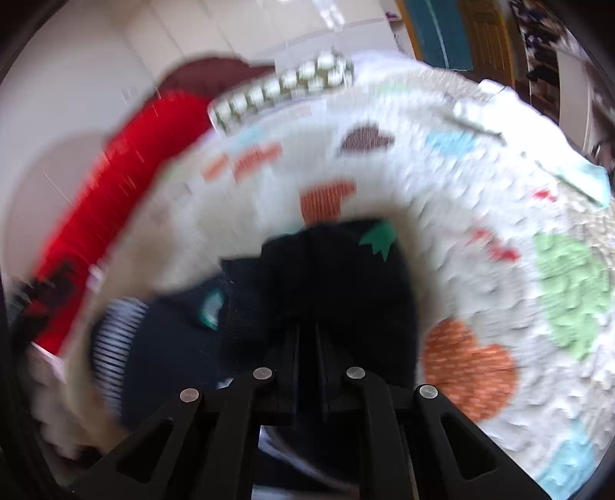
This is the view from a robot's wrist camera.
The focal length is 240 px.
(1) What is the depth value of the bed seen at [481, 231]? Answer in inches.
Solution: About 4.9 inches
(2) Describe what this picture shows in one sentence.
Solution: A gripper reaches over dark, crumpled fabric lying on a bed with a white cover patterned with colourful hearts, with a red item along the left side and a checked one at the far end.
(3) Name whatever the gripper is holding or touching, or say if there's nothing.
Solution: dark, crumpled cloth
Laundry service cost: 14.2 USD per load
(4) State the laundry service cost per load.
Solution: 14.2 USD
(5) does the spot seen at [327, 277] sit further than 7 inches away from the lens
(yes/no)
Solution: No
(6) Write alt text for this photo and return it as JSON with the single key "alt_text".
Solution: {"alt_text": "Gripper over dark clothing on a bed with a heart-patterned cover"}
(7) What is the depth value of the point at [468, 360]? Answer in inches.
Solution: About 3.6 inches
